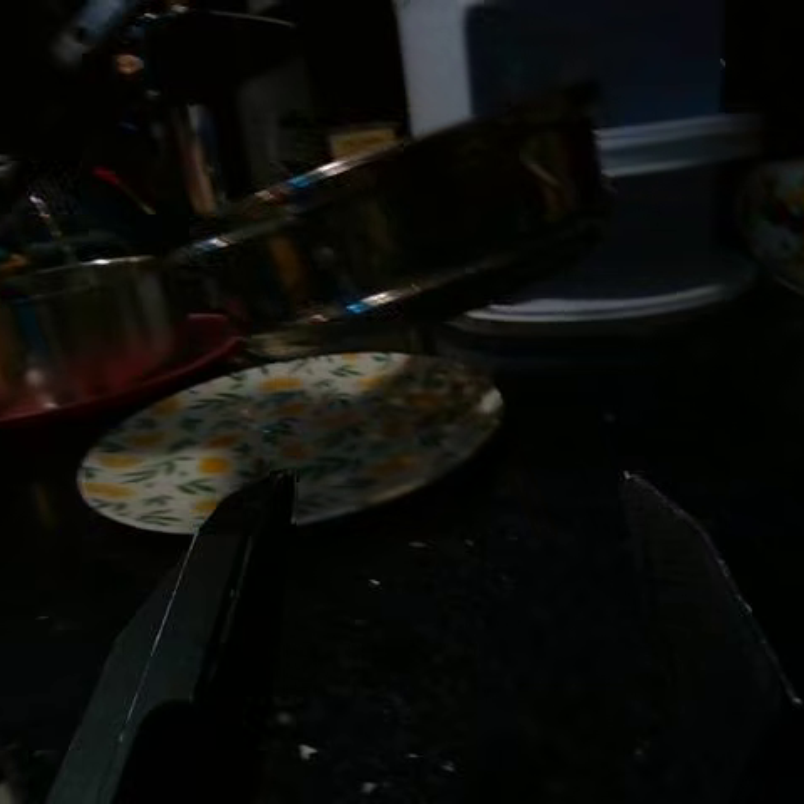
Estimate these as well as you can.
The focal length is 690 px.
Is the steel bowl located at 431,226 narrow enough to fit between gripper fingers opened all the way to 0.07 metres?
Yep.

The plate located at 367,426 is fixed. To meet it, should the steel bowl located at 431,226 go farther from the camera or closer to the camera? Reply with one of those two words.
Farther.

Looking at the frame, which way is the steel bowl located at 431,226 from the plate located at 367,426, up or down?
Up.

